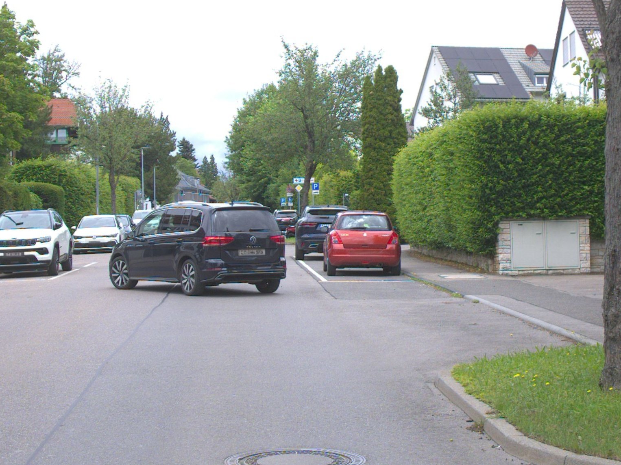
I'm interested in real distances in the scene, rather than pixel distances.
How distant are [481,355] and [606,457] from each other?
6.52 meters

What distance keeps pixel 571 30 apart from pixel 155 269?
166 feet

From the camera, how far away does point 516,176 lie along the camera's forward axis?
3077cm

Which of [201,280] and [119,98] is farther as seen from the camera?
[119,98]

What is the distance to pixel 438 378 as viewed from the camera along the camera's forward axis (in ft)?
41.1

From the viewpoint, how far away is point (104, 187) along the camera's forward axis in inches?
3080

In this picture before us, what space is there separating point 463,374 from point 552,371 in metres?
0.74

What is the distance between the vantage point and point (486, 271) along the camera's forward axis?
3187 cm

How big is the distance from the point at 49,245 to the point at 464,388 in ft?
76.4

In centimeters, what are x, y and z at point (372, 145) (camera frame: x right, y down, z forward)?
(288, -403, 6456)

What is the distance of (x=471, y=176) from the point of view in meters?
32.2

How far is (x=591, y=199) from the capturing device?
1218 inches

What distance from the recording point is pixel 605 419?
9001 millimetres

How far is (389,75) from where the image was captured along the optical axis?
197 feet

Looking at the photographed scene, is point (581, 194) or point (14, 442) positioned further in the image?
point (581, 194)

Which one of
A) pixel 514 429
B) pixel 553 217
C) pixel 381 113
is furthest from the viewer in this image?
pixel 381 113

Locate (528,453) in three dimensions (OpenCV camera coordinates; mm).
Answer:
(1297, 1304, 8314)

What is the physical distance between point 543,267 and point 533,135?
289 cm

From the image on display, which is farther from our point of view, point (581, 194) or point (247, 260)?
point (581, 194)

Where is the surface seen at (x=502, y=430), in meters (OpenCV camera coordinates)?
(1.25, 1.28, 9.10)

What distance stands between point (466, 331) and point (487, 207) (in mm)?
14050

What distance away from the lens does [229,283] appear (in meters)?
24.3

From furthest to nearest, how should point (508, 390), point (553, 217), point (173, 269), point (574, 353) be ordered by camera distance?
point (553, 217) > point (173, 269) > point (574, 353) > point (508, 390)
